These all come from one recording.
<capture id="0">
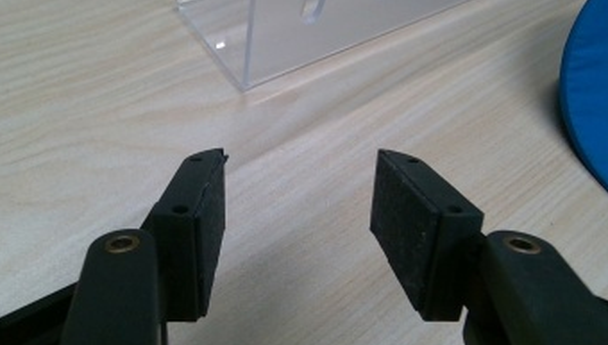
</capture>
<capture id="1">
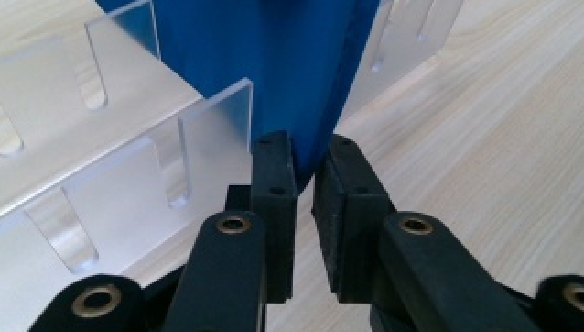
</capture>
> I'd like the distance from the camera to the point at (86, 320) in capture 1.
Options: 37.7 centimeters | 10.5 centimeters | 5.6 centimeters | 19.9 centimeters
5.6 centimeters
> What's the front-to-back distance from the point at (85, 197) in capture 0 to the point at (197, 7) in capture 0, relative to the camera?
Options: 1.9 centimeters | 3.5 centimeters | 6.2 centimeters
6.2 centimeters
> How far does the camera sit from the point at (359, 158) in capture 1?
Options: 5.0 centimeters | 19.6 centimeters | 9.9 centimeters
9.9 centimeters
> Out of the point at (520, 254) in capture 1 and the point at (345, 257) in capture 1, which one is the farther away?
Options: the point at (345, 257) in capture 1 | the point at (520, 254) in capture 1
the point at (520, 254) in capture 1
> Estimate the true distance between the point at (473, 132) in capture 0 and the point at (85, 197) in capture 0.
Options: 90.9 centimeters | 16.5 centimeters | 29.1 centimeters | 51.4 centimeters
16.5 centimeters
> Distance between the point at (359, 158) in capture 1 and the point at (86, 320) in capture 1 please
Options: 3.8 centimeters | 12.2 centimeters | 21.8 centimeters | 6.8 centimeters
6.8 centimeters
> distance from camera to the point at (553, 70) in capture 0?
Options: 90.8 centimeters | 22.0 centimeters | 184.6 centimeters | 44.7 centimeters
22.0 centimeters
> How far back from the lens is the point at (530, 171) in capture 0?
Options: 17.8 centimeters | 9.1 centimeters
17.8 centimeters
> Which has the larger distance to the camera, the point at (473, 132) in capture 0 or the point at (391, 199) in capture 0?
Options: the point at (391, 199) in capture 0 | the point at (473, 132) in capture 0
the point at (473, 132) in capture 0
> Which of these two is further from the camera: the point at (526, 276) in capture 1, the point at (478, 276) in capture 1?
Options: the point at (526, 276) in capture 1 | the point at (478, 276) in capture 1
the point at (526, 276) in capture 1
